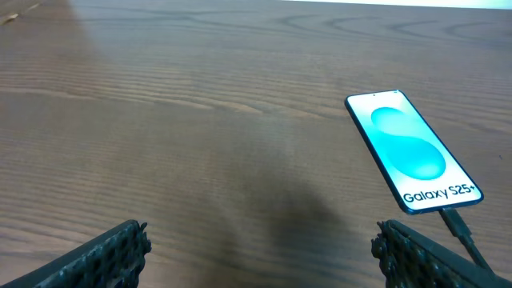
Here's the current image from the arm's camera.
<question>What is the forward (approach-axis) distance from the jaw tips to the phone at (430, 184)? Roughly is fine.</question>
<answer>Roughly 0.13m.</answer>
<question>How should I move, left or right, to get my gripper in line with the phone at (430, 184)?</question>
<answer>Confirmed: right.</answer>
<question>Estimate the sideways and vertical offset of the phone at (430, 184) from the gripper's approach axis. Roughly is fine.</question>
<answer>Move 0.16m right and 0.07m down.</answer>
